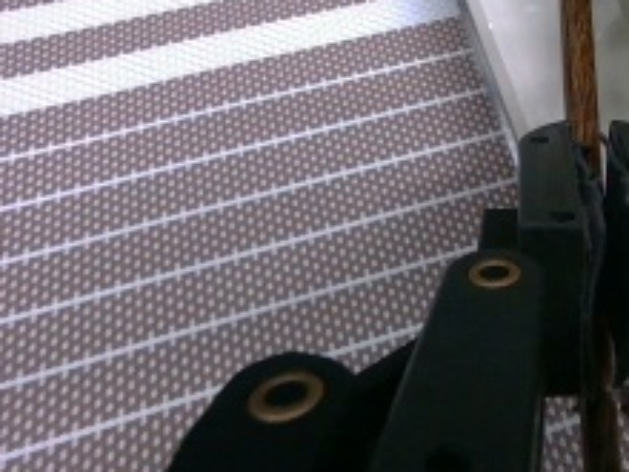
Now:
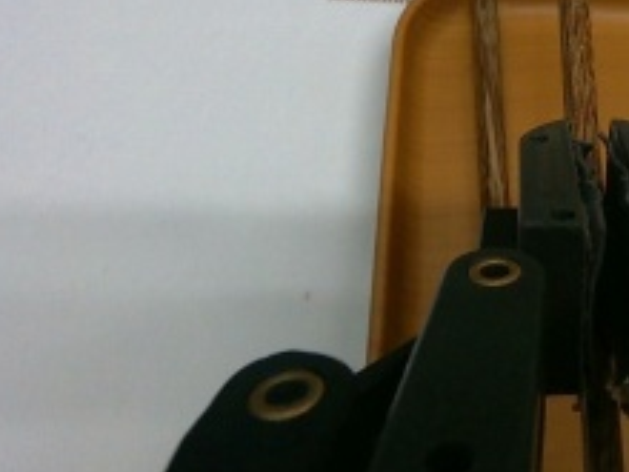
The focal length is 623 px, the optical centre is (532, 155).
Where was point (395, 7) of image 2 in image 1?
out of view
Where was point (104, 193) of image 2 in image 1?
out of view
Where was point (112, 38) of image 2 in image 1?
out of view
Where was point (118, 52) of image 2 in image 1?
out of view
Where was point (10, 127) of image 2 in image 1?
out of view
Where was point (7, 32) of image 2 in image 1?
out of view
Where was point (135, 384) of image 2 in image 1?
out of view
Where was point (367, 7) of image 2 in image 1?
out of view
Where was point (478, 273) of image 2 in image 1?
on the gripper
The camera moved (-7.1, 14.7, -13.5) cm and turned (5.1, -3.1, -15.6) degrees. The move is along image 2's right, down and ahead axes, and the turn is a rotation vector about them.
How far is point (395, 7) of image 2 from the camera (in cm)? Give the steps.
In image 1: out of view, so can't triangulate
Depth by eye ≈ 19.8 cm
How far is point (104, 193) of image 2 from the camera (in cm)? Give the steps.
In image 1: out of view, so can't triangulate
Depth by eye ≈ 14.9 cm
